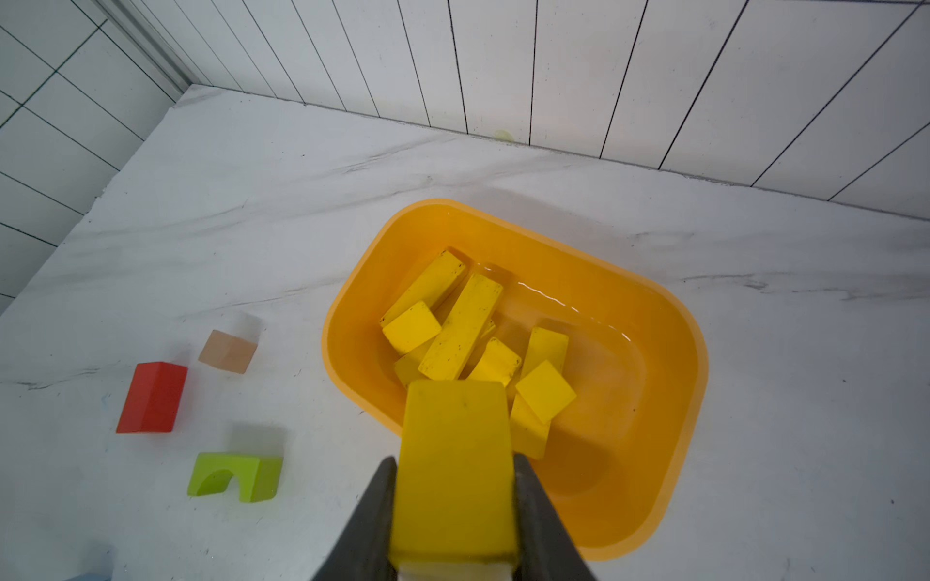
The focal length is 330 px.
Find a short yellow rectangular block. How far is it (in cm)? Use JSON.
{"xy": [453, 495], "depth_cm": 7.9}
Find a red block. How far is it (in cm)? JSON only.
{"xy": [150, 408], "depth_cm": 30.0}
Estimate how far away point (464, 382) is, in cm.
9.7
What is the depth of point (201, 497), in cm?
28.7
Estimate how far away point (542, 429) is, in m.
0.24
